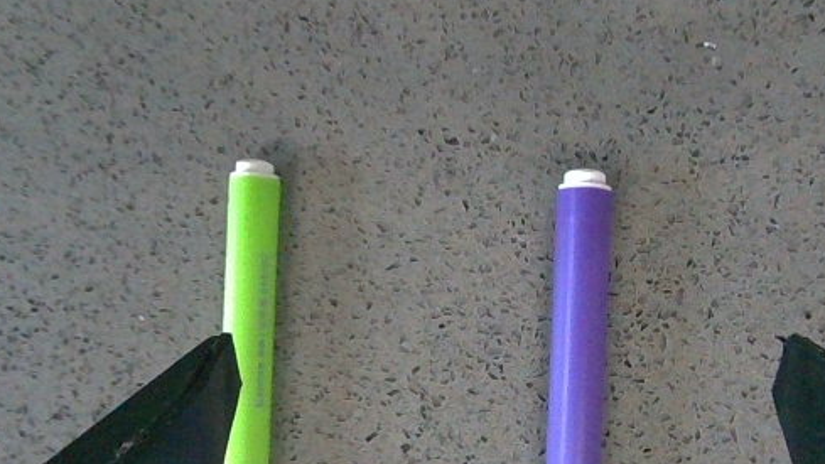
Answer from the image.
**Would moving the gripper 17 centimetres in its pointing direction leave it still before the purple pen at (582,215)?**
No.

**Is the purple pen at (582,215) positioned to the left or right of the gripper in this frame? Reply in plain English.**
The side of the gripper that the purple pen at (582,215) is on is the right.

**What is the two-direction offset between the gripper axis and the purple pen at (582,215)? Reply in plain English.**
To line the gripper up with the purple pen at (582,215) in its own frame, it should move 3.1 centimetres to the right and 2.2 centimetres down.

